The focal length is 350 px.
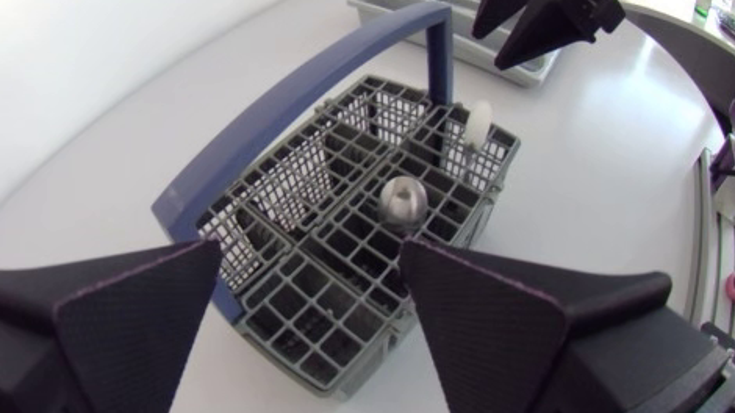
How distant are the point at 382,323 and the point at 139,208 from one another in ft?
1.143

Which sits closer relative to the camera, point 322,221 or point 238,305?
point 238,305

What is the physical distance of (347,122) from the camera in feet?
0.869

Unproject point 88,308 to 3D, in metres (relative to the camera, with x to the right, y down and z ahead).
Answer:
(-0.043, 0.018, 0.042)

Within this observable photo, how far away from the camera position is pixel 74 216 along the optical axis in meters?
0.365

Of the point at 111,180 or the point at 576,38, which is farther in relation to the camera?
the point at 111,180

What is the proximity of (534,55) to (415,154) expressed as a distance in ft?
0.392

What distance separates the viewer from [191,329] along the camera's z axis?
8.1cm

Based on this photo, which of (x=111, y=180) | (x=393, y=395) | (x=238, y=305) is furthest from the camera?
(x=111, y=180)

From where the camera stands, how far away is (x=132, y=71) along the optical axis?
51.6 centimetres

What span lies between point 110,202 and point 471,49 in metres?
0.548

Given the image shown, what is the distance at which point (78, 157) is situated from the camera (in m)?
0.436

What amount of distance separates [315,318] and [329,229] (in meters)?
0.055

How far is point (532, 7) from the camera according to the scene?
203 mm

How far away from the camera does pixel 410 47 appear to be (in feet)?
1.767

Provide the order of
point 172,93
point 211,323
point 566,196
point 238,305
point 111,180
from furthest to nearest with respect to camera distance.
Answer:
point 172,93
point 111,180
point 566,196
point 211,323
point 238,305

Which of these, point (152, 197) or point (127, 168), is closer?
point (152, 197)

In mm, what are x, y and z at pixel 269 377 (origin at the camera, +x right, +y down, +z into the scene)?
(-76, 147, 266)

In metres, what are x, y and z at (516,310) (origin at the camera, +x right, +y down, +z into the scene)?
(0.028, 0.020, 0.060)

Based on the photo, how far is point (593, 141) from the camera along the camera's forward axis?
39.8 cm

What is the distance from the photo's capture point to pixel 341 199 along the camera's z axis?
223mm

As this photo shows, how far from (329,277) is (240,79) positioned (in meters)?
0.446

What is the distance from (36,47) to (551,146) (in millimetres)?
776
